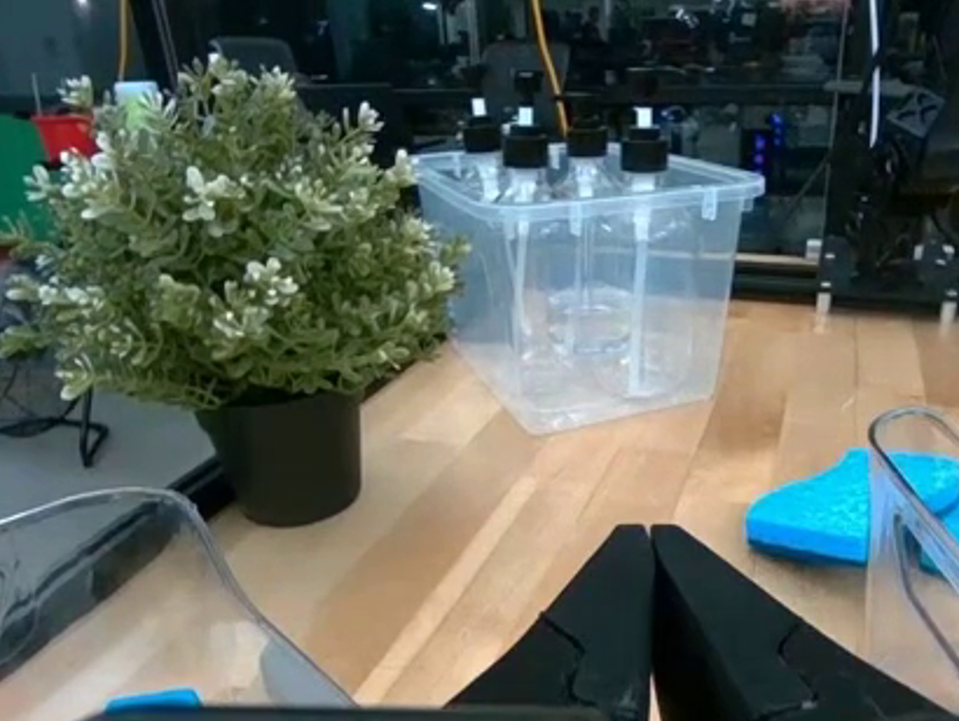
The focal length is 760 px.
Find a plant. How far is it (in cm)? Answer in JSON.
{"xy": [242, 282], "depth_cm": 30.1}
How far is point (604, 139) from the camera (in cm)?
53.9
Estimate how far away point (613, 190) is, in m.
0.502
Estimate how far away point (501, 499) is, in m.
0.426
